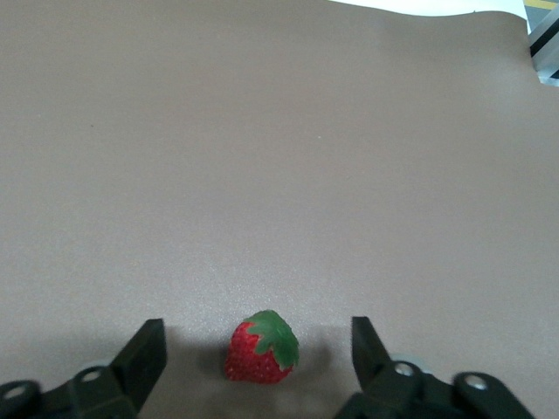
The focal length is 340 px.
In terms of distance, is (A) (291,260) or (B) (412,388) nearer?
(B) (412,388)

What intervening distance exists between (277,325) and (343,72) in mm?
191

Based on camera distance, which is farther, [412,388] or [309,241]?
[309,241]

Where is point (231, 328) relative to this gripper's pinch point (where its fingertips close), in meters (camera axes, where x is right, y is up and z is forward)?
(-0.015, -0.001, 0.009)

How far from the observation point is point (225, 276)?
18.2cm

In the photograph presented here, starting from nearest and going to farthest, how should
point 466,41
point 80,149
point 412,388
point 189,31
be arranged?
point 412,388, point 80,149, point 189,31, point 466,41

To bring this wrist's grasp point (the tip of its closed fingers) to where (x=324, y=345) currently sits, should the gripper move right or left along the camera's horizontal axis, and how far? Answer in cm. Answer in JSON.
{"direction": "right", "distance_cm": 3.3}

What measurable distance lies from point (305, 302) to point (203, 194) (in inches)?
3.36

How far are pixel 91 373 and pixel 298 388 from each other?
0.10 m

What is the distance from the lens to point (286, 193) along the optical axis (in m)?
0.21

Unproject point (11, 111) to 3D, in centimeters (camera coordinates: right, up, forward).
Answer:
(-16.4, 6.1, 20.4)

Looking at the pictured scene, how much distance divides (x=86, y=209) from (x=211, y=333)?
0.10 meters

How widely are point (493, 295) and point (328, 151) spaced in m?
0.13

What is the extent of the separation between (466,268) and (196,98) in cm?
20.4

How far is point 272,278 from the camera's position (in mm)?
185

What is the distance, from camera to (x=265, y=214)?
200mm

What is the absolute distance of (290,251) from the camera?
0.19 metres

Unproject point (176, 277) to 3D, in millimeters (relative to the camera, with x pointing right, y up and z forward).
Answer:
(-56, -35, 179)

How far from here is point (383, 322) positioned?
0.18 metres

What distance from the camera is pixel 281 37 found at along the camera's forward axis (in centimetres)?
25.6

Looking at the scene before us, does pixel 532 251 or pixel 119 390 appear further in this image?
pixel 532 251

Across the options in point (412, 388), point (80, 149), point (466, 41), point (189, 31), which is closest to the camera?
point (412, 388)

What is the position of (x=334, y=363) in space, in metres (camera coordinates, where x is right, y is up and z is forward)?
(0.027, -0.079, 0.173)

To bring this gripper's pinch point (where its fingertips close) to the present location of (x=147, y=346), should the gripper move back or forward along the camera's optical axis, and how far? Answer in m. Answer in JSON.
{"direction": "back", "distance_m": 0.030}

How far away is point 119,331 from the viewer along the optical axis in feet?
0.54

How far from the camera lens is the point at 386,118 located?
0.24 meters

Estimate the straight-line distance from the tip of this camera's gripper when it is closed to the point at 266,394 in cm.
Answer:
3.1
